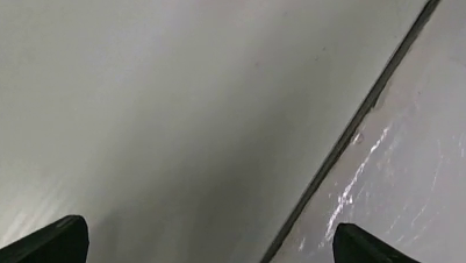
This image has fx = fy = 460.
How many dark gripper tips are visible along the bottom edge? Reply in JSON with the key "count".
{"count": 2}
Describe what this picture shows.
Two dark gripper tips at the bottom edge are seen against a plain greyish surface, with a dark diagonal line separating it from a shinier, scuffed area on the right.
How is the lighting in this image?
It is fairly dim and uneven, with a soft shadow in the middle and some bright glints on the right.
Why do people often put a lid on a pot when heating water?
A lid keeps the heat in, so the water boils faster.
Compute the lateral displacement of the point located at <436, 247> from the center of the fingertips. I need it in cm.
Right: 11.6 centimeters.
